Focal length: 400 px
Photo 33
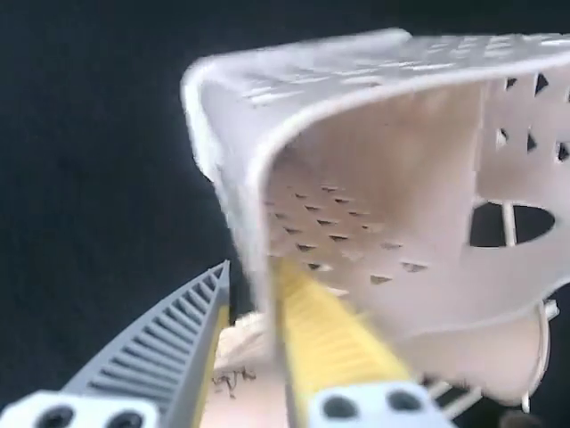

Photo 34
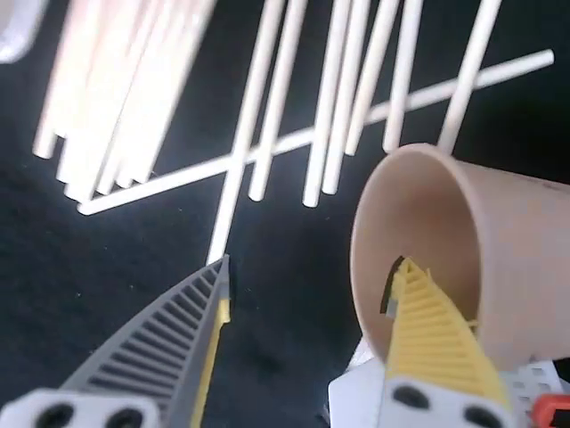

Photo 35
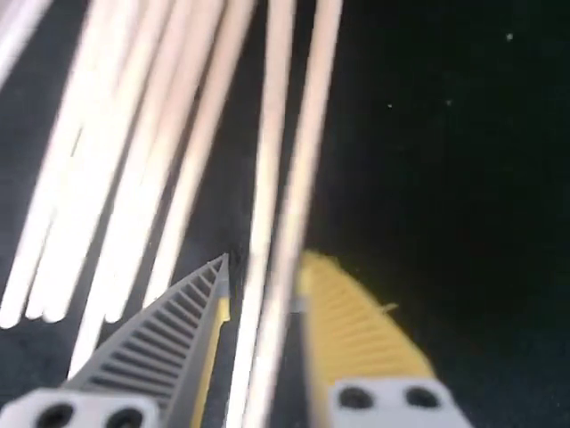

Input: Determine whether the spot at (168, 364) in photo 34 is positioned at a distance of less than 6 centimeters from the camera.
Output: No.
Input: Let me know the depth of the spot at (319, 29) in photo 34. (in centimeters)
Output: About 15.4 centimeters.
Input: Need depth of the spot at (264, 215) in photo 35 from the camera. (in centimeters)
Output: About 12.6 centimeters.
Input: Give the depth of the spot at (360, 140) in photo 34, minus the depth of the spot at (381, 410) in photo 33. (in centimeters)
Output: 8.9 centimeters.
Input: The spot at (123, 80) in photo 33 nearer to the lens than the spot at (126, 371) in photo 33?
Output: No.
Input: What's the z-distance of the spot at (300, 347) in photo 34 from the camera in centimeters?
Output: About 19.6 centimeters.
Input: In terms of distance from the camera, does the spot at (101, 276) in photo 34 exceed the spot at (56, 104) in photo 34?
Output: Yes.
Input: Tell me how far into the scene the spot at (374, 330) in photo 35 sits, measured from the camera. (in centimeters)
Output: About 9.4 centimeters.
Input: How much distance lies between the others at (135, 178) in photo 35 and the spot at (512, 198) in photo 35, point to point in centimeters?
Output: About 11.5 centimeters.
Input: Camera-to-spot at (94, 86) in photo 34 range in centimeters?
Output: About 16.7 centimeters.
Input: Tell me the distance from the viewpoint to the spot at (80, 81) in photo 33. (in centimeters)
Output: About 26.3 centimeters.
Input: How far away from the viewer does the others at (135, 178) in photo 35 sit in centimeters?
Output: About 12.3 centimeters.
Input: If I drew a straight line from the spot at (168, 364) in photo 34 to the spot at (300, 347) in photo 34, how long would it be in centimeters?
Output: About 12.0 centimeters.
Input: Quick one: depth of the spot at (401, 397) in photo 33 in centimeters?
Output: About 7.7 centimeters.
